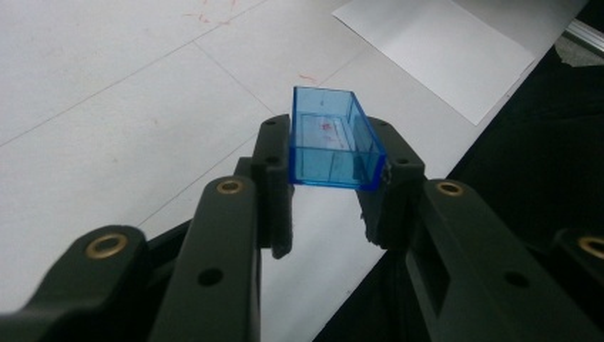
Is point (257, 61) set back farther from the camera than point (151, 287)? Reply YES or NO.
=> YES
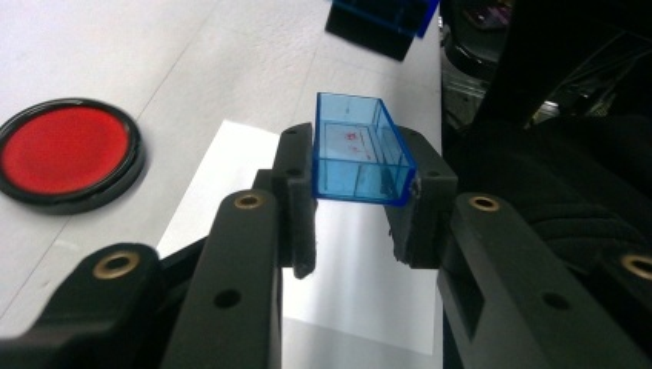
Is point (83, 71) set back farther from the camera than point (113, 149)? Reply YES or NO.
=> YES
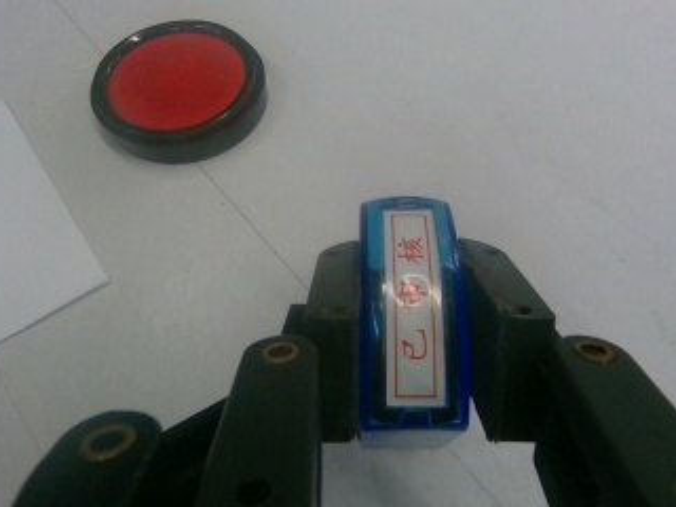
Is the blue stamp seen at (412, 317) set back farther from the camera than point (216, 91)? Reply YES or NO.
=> NO
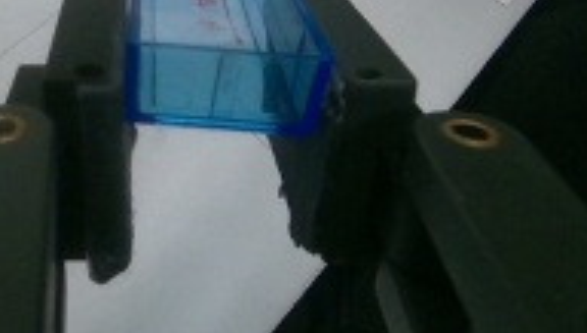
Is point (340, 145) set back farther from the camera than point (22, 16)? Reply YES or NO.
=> NO
